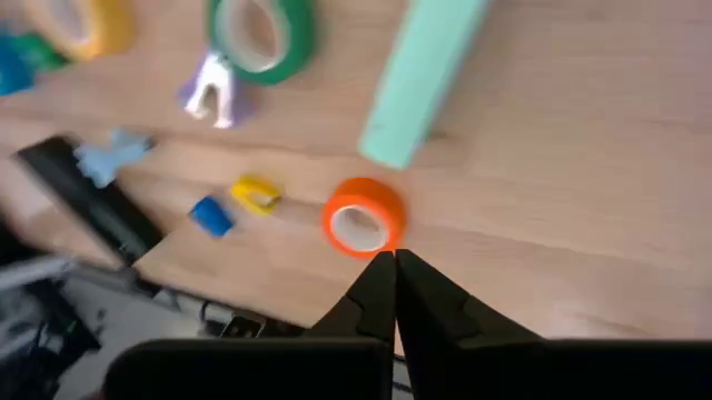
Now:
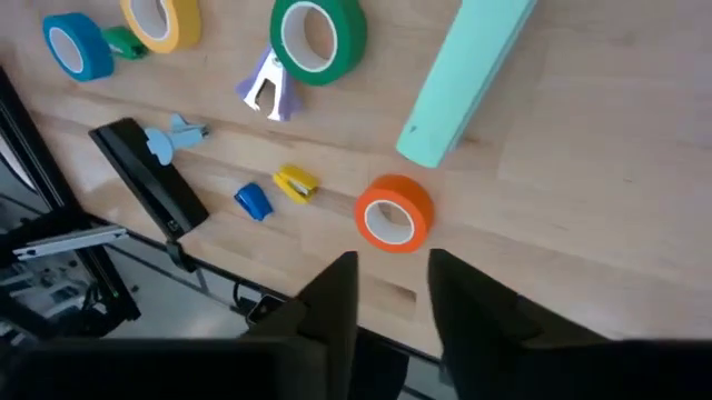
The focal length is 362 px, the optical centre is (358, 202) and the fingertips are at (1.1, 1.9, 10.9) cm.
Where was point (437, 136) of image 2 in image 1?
[402, 133]
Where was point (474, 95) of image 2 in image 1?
[436, 88]
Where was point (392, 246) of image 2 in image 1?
[364, 253]
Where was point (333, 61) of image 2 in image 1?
[281, 58]
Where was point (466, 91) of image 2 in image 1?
[428, 83]
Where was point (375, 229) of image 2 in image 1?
[345, 237]
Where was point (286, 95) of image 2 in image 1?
[234, 98]
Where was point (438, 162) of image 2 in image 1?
[406, 162]
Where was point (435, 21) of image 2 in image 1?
[390, 7]
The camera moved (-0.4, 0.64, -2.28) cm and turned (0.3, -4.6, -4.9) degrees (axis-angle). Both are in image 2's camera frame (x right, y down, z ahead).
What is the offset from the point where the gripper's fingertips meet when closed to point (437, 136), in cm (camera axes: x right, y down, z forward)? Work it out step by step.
Match in image 1: (402, 133)
Lens distortion: small
Without the rotation = (402, 133) rotated by (-0.3, 4.6, 4.9) degrees = (438, 139)
Shift in y = 139 - 136 = 3 px, too small to triangulate
Depth by eye ~ 19.9 cm
Right of the camera = (x - centre x) * depth / focal length = (437 - 358) * 19.9 / 362 = 4.3 cm
Down from the camera = (y - centre y) * depth / focal length = (136 - 202) * 19.9 / 362 = -3.6 cm
From the fingertips = (right, down, depth) - fingertips = (4.3, -3.6, 19.9) - (1.1, 1.9, 10.9) = (3.2, -5.5, 9.0) cm
Between the fingers? no
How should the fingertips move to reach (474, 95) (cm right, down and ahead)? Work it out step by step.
Match in image 1: (436, 88)
Lens distortion: small
Without the rotation = (436, 88) rotated by (-0.3, 4.6, 4.9) degrees = (476, 96)
Shift in x = 476 - 474 = 2 px, too small to triangulate
Depth by eye ~ 18.3 cm
Right of the camera = (x - centre x) * depth / focal length = (474 - 358) * 18.3 / 362 = 5.9 cm
Down from the camera = (y - centre y) * depth / focal length = (95 - 202) * 18.3 / 362 = -5.4 cm
From the fingertips = (right, down, depth) - fingertips = (5.9, -5.4, 18.3) - (1.1, 1.9, 10.9) = (4.8, -7.3, 7.4) cm
Between the fingers? no
